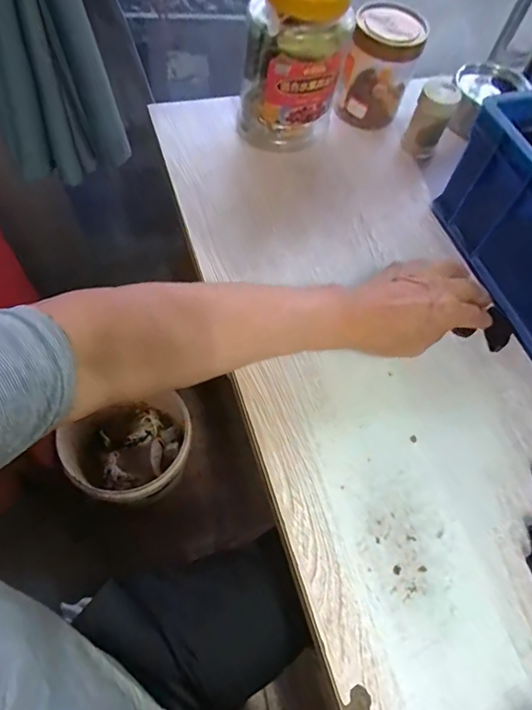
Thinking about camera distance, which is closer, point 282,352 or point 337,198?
point 282,352

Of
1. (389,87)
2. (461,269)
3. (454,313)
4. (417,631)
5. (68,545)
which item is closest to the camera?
(417,631)

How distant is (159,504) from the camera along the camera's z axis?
1070 millimetres

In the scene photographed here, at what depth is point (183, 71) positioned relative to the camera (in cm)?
108.4

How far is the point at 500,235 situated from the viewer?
0.47m

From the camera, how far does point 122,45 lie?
2.202 feet

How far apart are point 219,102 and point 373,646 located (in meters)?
0.62

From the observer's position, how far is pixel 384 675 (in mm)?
313

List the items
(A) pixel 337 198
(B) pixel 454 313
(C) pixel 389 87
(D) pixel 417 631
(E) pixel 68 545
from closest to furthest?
(D) pixel 417 631, (B) pixel 454 313, (A) pixel 337 198, (C) pixel 389 87, (E) pixel 68 545

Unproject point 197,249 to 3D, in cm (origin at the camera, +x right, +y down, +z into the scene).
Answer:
(-7.4, -11.2, 48.1)

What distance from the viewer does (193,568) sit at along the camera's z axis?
0.50 metres

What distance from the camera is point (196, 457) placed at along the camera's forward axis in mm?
1107

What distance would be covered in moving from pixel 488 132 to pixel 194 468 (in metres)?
0.91

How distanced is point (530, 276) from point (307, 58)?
315mm

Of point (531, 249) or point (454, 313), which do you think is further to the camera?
point (531, 249)

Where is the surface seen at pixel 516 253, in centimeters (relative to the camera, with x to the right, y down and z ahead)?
(25.3, -10.2, 46.2)

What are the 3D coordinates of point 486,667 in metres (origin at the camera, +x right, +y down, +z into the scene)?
(0.163, 0.232, 0.323)

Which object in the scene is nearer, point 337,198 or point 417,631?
point 417,631

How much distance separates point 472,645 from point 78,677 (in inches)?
11.62

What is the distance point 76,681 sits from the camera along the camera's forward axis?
1.025ft

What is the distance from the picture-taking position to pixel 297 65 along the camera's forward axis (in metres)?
0.47

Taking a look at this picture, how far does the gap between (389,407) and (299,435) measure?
0.298ft

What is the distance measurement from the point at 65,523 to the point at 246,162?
0.88m
